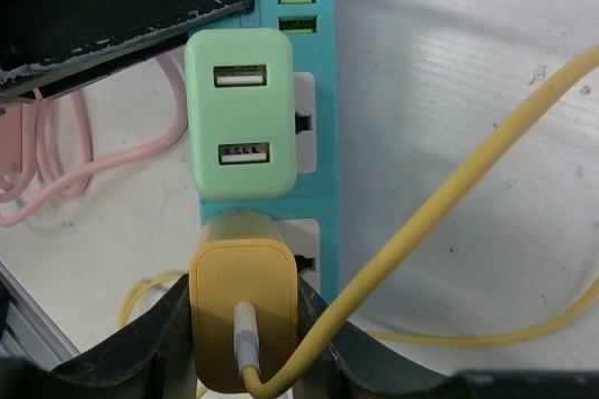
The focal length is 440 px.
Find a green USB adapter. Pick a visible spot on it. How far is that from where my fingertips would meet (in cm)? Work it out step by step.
Where the fingertips would meet: pixel (245, 286), depth ≈ 14.9 cm
Green USB adapter: pixel (239, 68), depth ≈ 11.4 cm
Forward = object depth − fingertip depth = 11.4 − 14.9 = -3.5 cm
Right of the fingertips ≈ -0.1 cm
Down from the fingertips ≈ -6.0 cm
Straight-line distance = √(forward² + right² + down²) = √((-3.5)² + (-0.1)² + (-6.0)²) = 6.9 cm
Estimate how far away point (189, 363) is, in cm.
11.7
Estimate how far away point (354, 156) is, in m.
0.192
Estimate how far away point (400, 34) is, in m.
0.176
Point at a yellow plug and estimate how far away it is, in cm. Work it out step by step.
Position in the image: (242, 264)
Edges: (191, 304), (296, 299)
Apparent size = √((296 − 191)² + (304 − 299)²) = 105 px
True size ≈ 2.8 cm
Depth = focal length × true size ÷ apparent size = 440 × 2.8 ÷ 105 = 11.7 cm
